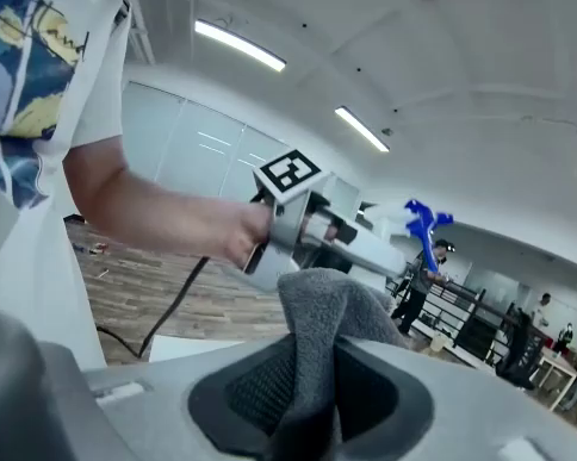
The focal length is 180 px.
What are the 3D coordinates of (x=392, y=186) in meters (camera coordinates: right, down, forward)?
(2.312, -1.034, 3.607)

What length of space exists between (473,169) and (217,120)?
14.382 ft

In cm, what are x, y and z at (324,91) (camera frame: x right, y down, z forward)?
(58.2, -257.1, 284.3)

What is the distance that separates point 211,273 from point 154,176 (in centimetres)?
171.8

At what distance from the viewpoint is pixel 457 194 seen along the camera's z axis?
2363 mm

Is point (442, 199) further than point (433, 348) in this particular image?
Yes

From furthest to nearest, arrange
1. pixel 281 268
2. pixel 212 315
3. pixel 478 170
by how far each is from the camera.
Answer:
pixel 478 170 → pixel 212 315 → pixel 281 268

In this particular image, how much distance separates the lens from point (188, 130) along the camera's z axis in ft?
8.252

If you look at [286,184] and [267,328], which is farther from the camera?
[267,328]

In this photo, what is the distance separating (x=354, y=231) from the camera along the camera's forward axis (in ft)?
0.558

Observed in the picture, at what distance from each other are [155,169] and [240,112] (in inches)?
63.00

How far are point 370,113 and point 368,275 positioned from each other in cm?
387.5

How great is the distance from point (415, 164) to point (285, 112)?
2.805m

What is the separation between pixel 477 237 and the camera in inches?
157.47

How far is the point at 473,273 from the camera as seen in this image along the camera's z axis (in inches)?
157.01

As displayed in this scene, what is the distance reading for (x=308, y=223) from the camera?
183 mm

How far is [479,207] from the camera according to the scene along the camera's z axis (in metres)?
1.995

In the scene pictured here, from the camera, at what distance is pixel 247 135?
289.9 cm

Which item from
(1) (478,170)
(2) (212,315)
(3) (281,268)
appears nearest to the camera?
(3) (281,268)

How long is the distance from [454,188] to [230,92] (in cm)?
419.9

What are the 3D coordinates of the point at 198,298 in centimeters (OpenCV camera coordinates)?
(-95.5, 68.9, 175.1)

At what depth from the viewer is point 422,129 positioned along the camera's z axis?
256.3cm

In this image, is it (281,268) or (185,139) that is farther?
(185,139)
